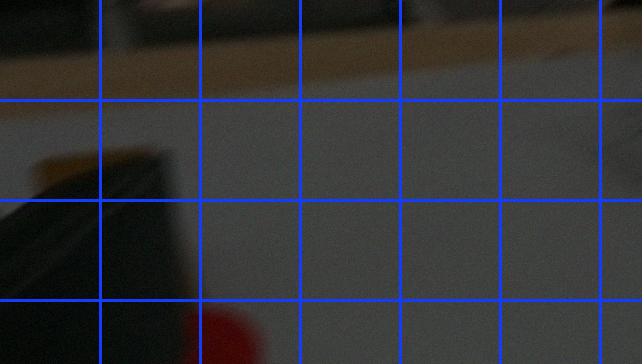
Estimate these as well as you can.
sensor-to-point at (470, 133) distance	0.439m
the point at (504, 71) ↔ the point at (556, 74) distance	0.039m
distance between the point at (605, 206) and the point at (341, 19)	1.606m
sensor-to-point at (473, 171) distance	0.408m
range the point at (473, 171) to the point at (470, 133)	0.039m
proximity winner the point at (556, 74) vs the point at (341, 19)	The point at (556, 74)
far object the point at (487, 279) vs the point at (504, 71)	The point at (504, 71)
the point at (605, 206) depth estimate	0.390m
